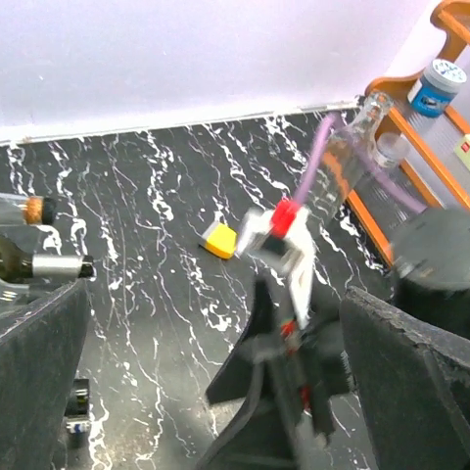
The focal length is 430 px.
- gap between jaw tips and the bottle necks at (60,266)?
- Around 39.6 centimeters.
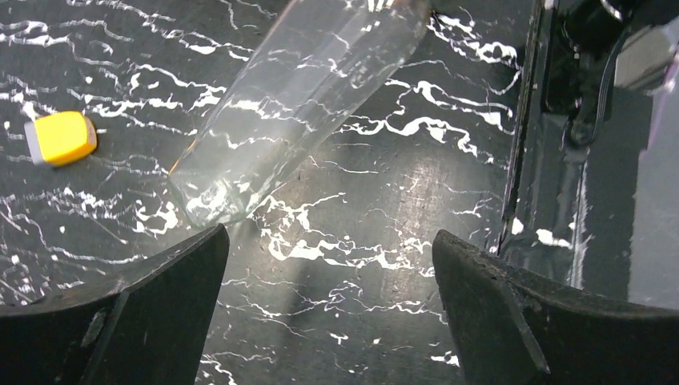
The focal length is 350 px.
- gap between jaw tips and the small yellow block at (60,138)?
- Around 31.8 centimeters.
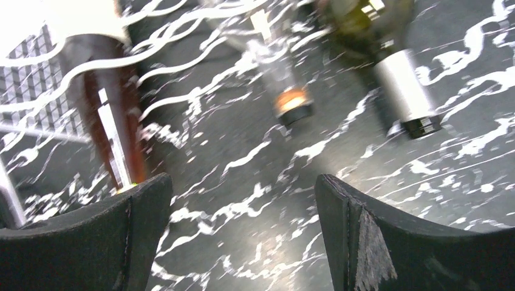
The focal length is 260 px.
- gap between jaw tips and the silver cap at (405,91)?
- Around 14.7 centimeters.
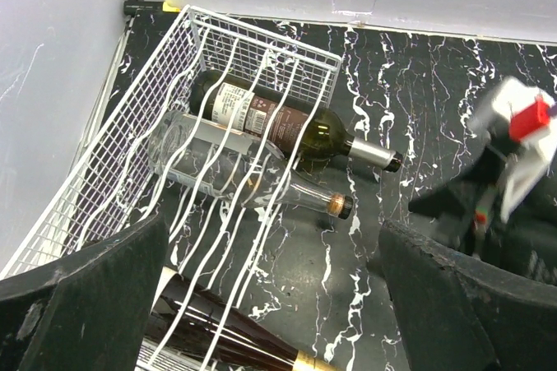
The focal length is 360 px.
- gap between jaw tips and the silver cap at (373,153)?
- Around 34.3 centimeters.
